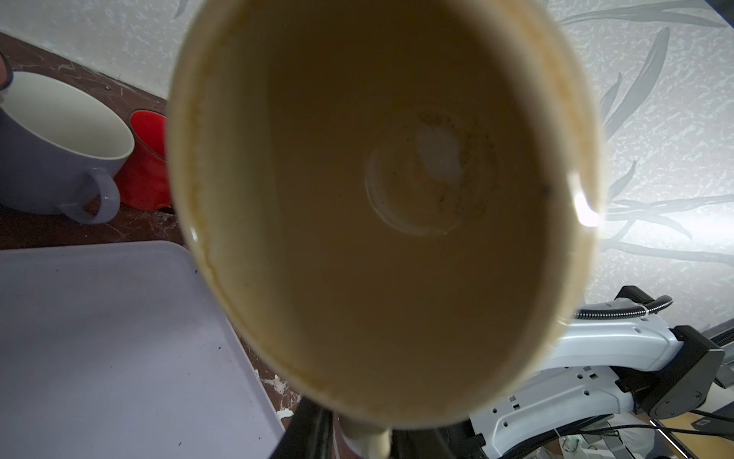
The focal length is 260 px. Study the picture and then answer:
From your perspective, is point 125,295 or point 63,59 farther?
point 63,59

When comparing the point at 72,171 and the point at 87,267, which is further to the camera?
the point at 87,267

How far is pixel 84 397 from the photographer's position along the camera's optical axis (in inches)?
7.79

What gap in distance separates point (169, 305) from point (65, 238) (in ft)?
0.355

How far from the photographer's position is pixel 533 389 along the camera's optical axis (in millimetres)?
353

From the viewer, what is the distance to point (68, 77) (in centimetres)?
35.5

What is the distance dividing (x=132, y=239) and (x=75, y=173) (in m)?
0.095

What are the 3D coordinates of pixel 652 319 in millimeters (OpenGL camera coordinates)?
(321, -95, -287)

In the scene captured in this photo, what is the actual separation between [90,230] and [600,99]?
3.018 feet

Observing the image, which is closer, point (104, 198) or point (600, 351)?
point (104, 198)

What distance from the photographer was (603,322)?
280mm

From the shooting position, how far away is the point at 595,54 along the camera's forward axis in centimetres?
58.1

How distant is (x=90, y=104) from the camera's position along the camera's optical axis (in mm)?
256

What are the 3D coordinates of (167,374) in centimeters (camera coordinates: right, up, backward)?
(-19.1, -13.2, -24.8)

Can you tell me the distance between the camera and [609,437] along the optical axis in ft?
1.847

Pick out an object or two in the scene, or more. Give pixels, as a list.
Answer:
- handle [365,437]

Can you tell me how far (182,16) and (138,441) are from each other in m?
0.576

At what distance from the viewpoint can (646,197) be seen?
0.566m
